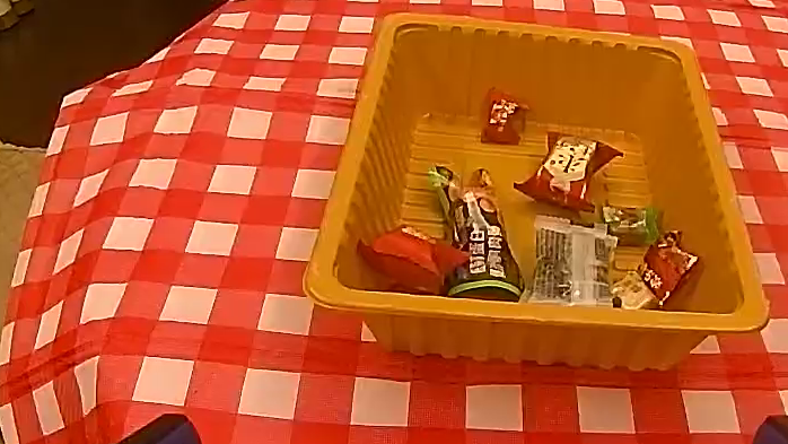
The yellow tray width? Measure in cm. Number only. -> 21.7
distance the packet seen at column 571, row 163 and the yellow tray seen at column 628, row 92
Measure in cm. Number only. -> 9.9
